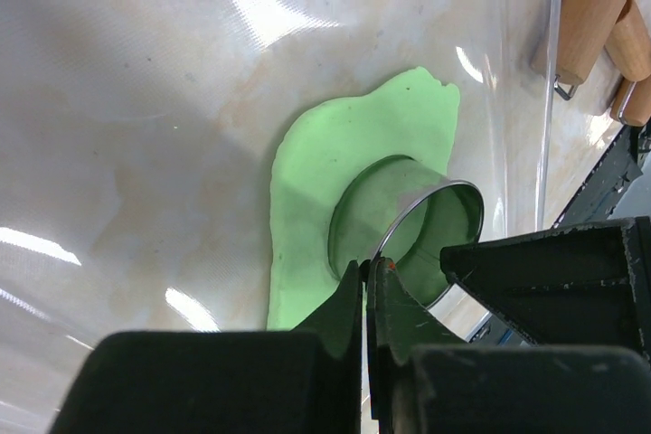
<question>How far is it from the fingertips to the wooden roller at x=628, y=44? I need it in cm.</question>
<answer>About 23.3 cm straight-line.</answer>
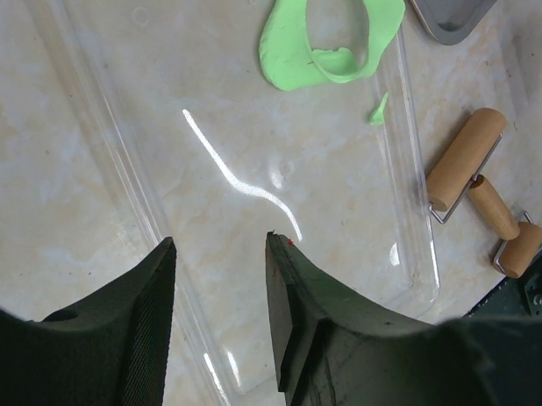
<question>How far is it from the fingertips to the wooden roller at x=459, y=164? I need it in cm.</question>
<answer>About 29.2 cm straight-line.</answer>
